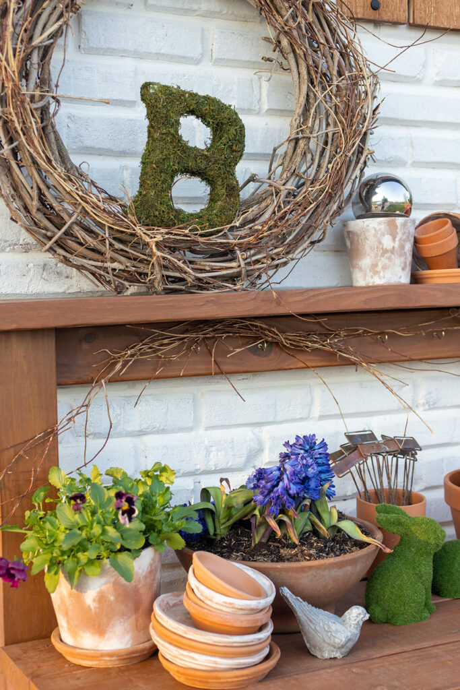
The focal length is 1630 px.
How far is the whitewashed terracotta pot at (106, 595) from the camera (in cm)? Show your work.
Opposite edges: (51, 594), (158, 594)
Real span ≈ 14.4 cm
Span in pixels = 158 − 51 = 107 px
Depth = focal length × real span / span in pixels = 1630 × 14.4 / 107 = 219.4 cm
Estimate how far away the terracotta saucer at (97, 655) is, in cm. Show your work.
Opposite edges: (51, 641), (154, 653)
Real span ≈ 13.9 cm
Span in pixels = √((154 − 51)² + (653 − 641)²) = 104 px
Depth = focal length × real span / span in pixels = 1630 × 13.9 / 104 = 217.9 cm
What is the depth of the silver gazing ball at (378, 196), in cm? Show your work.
Opposite edges: (351, 201), (412, 201)
Real span ≈ 9.0 cm
Span in pixels = 412 − 351 = 61 px
Depth = focal length × real span / span in pixels = 1630 × 9.0 / 61 = 240.5 cm
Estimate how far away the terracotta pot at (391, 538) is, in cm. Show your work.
Opposite edges: (370, 491), (370, 575)
Real span ≈ 12.4 cm
Span in pixels = 575 − 491 = 84 px
Depth = focal length × real span / span in pixels = 1630 × 12.4 / 84 = 240.6 cm
